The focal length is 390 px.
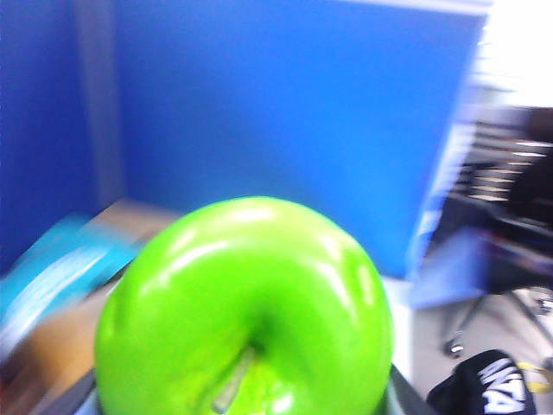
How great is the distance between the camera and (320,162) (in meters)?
0.432

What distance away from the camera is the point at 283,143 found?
437 mm

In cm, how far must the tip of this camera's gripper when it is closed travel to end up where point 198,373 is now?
2.0

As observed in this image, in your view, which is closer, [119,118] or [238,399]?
[238,399]

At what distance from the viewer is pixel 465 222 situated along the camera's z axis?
0.229 m

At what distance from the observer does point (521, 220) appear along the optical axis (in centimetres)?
22.8

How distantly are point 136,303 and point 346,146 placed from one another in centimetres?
36.3

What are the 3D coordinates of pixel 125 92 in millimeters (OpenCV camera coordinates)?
(-190, -139, 474)

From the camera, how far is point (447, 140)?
1.245 ft

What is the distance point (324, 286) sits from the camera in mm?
78

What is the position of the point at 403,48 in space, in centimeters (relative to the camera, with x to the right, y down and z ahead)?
(10.8, -14.4, 35.6)

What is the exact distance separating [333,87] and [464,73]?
119 mm

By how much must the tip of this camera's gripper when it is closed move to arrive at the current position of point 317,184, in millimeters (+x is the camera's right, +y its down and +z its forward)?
(48, -65, 350)

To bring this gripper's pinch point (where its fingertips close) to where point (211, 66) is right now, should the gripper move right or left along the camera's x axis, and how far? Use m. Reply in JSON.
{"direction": "left", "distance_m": 0.069}

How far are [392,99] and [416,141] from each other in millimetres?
47

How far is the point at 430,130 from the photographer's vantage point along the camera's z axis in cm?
38.0

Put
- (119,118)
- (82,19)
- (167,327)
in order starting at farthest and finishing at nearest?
1. (119,118)
2. (82,19)
3. (167,327)

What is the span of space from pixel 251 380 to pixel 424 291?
0.162 metres

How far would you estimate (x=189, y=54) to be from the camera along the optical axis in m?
0.425

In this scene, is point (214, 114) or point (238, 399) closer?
point (238, 399)

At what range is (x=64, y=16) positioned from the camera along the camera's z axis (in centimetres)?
41.6

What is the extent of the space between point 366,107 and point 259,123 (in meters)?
0.119

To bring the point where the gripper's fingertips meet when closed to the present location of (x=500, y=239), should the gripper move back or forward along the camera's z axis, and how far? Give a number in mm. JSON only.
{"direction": "forward", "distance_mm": 134}

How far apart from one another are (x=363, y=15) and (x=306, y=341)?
34.9cm

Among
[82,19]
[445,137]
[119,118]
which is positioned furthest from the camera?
[119,118]

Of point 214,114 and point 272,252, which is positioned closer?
point 272,252

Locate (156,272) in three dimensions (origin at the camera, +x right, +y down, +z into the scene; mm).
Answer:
(-24, 12, 76)
